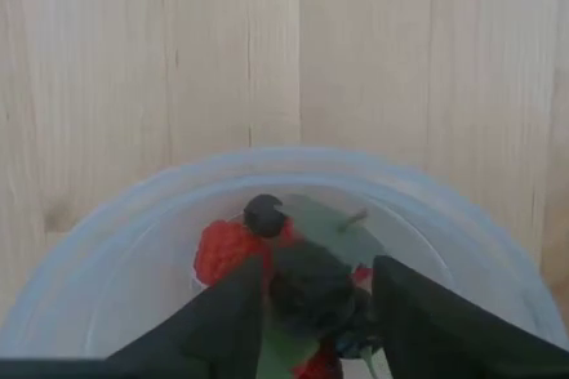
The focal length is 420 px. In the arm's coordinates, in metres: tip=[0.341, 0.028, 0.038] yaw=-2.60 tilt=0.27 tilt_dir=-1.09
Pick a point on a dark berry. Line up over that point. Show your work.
Dark berry: pixel (265, 219)
Spot straight below the gripper: (310, 249)
Error right in the image ~ -0.015 m
Error up in the image ~ 0.014 m
Image right, in the arm's axes = (cos(yaw), sin(yaw)) = (cos(-2.60), sin(-2.60)) = (-0.857, -0.516)
Image up, in the arm's axes = (-sin(yaw), cos(yaw)) = (0.516, -0.857)
Move = error right * image right + error up * image up = -0.015 * (-0.857, -0.516) + 0.014 * (0.516, -0.857) = (0.020, -0.004) m
Target = tip + move = (0.341, 0.028) + (0.020, -0.004) = (0.361, 0.024) m
Length of the move = sqrt(0.020**2 + (-0.004)**2) = 0.02040 m
Lined up already (within 0.02 m)? 0.02040 >= 0.02, so no
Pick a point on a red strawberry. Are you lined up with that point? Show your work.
Red strawberry: pixel (227, 244)
Spot straight below the gripper: (310, 249)
Error right in the image ~ -0.027 m
Error up in the image ~ 0.006 m
Image right, in the arm's axes = (cos(yaw), sin(yaw)) = (cos(-2.60), sin(-2.60)) = (-0.857, -0.516)
Image up, in the arm's axes = (-sin(yaw), cos(yaw)) = (0.516, -0.857)
Move = error right * image right + error up * image up = -0.027 * (-0.857, -0.516) + 0.006 * (0.516, -0.857) = (0.026, 0.009) m
Target = tip + move = (0.341, 0.028) + (0.026, 0.009) = (0.367, 0.037) m
Length of the move = sqrt(0.026**2 + 0.009**2) = 0.028 m
Lined up (within 0.02 m)? 0.028 >= 0.02, so no
